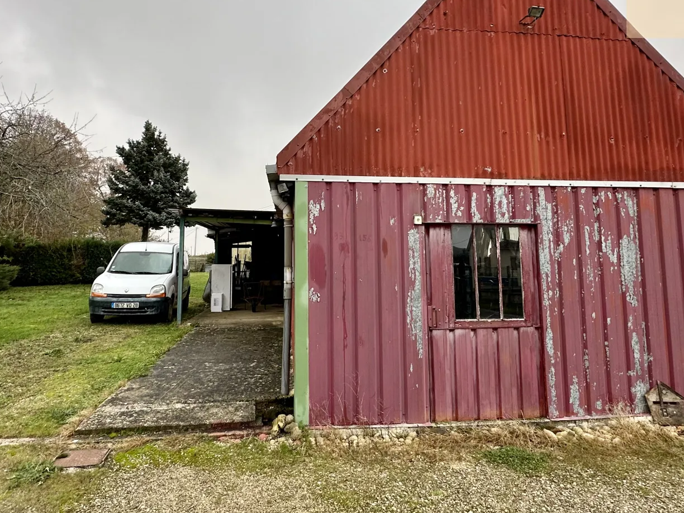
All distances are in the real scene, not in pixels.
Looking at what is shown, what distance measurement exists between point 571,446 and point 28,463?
481 centimetres

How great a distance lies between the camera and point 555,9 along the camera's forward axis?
4.97 m

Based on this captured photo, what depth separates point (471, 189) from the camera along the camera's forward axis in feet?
15.5

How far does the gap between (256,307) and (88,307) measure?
15.9 ft

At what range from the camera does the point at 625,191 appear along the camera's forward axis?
5031 millimetres

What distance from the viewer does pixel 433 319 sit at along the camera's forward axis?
15.4ft

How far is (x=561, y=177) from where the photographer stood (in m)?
4.91

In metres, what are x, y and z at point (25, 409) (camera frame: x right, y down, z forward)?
(-3.59, 1.70, 5.07)

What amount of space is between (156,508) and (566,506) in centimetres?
290

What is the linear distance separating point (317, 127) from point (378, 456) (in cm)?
314

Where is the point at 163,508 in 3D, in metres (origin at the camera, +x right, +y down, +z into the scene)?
(-1.26, 1.72, 3.25)

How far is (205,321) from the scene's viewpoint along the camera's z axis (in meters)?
11.3

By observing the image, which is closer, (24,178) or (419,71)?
(419,71)

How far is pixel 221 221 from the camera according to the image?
1052cm

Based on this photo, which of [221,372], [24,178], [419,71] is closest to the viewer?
[419,71]

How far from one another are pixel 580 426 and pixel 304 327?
2.97 metres

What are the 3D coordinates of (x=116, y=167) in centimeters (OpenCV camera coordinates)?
(-1553, -619, 2920)

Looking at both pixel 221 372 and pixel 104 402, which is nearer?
pixel 104 402

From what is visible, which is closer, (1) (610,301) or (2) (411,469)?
(2) (411,469)

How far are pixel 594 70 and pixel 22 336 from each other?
11.1 m

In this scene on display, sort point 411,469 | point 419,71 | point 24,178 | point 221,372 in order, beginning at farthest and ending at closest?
1. point 24,178
2. point 221,372
3. point 419,71
4. point 411,469

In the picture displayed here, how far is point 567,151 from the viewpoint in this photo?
4.94m

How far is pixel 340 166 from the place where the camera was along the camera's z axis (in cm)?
450
